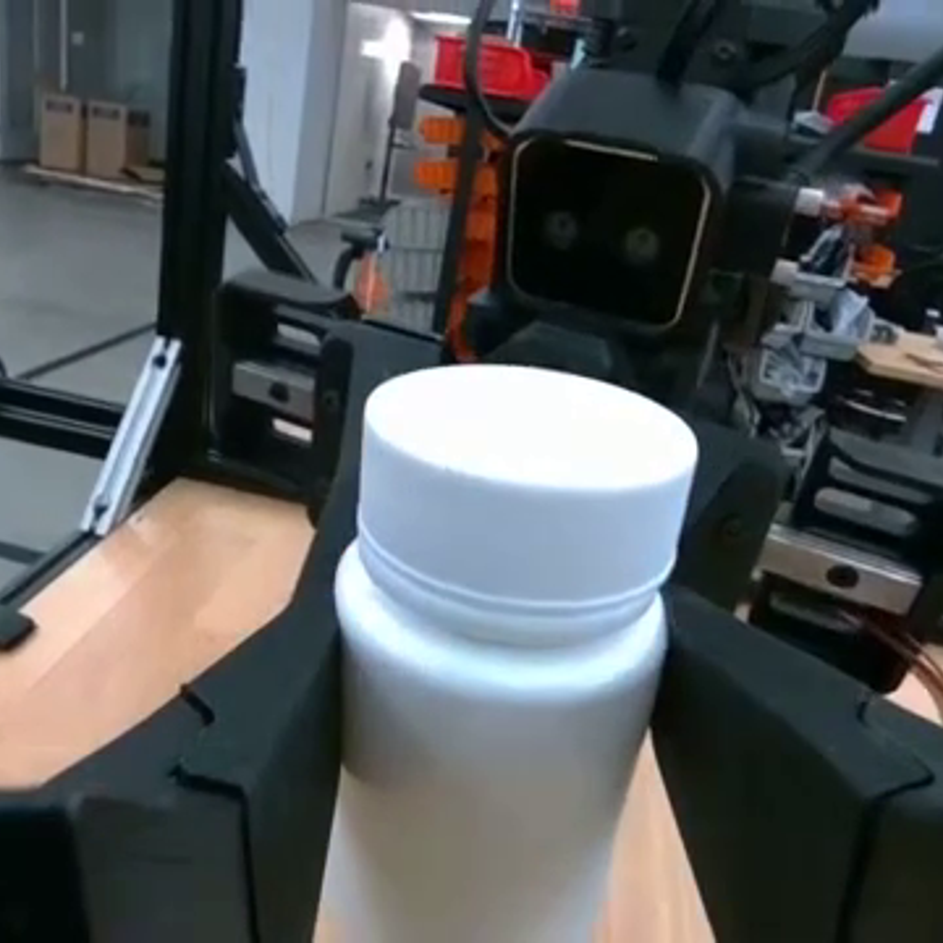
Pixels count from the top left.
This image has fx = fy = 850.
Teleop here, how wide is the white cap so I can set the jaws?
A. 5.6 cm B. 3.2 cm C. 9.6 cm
B
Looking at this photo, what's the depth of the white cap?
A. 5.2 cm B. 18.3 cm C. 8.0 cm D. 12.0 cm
C
